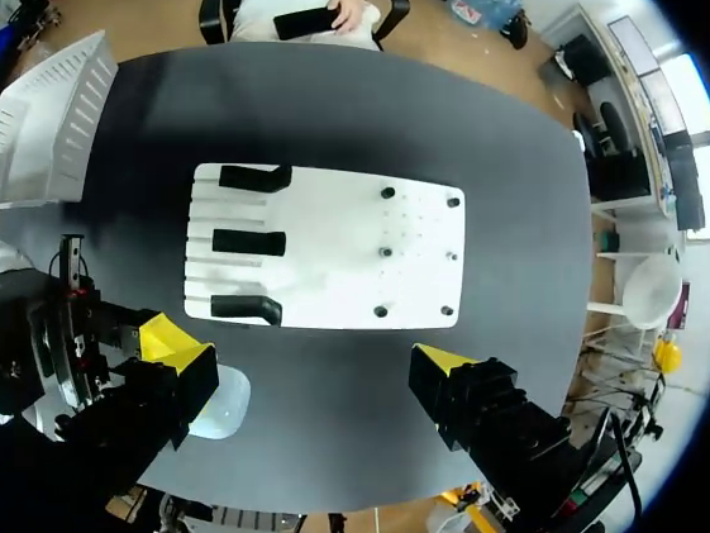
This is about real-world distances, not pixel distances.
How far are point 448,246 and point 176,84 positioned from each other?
15.03 inches

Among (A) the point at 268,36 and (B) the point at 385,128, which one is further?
(A) the point at 268,36

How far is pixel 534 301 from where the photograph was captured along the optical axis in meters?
0.338

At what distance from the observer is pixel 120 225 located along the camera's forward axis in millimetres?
211

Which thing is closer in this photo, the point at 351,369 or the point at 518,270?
the point at 351,369

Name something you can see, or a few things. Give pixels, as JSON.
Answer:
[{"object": "case", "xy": [220, 403]}]

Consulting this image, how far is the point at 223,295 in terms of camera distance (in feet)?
0.725

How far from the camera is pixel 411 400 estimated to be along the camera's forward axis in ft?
0.976

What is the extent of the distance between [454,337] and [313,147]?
0.889ft

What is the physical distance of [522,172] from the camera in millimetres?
324

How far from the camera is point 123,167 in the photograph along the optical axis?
0.207 m

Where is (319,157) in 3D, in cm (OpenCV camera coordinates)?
(-3.5, -11.2, 25.9)

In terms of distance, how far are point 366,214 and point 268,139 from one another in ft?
0.422

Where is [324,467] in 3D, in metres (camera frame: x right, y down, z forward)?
(-0.031, 0.267, 0.279)

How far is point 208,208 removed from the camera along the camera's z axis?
229 millimetres

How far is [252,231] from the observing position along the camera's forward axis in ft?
0.791

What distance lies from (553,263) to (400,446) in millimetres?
356

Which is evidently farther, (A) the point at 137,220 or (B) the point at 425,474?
(B) the point at 425,474
